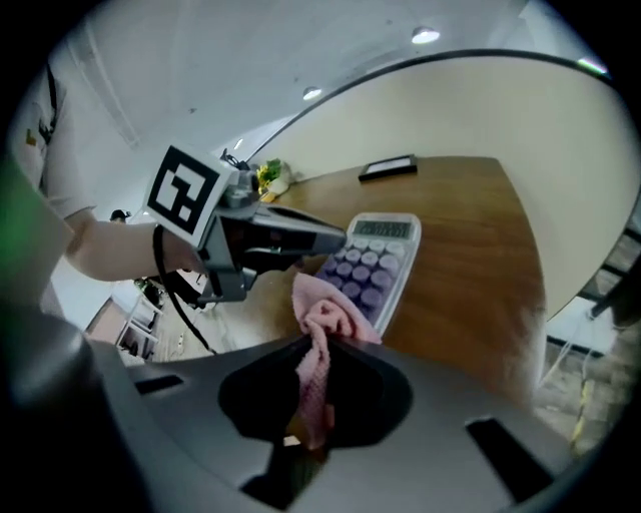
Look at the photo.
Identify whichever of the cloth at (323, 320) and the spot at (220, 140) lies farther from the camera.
The spot at (220, 140).
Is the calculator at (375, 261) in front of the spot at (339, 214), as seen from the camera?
Yes.
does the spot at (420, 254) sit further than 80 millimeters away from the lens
Yes.
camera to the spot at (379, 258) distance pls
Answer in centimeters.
Approx. 14.5 centimeters.
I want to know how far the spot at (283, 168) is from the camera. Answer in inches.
Approx. 28.7 inches.
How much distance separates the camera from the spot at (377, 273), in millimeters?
Approx. 133 millimeters.
